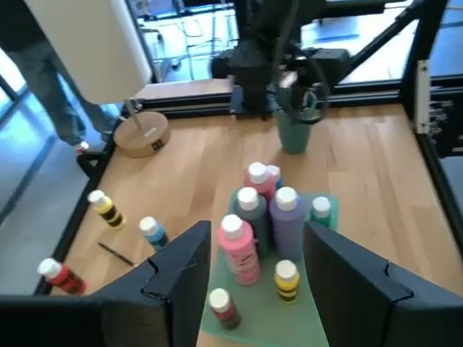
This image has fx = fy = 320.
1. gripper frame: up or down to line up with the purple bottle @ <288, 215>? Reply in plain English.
In the gripper frame, the vertical direction toward the purple bottle @ <288, 215> is down.
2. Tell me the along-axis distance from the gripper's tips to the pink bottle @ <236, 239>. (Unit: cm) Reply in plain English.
The forward distance from the fingertips along the tool axis to the pink bottle @ <236, 239> is 28.4 cm.
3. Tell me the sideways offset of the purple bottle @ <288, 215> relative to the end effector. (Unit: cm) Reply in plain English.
Compared with the fingertips, the purple bottle @ <288, 215> sits off to the side by 7.4 cm to the right.
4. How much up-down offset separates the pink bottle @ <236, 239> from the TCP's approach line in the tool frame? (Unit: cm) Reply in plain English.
Aligning the fingers with the pink bottle @ <236, 239>, as seen in the wrist camera, takes a vertical move of 17.0 cm down.
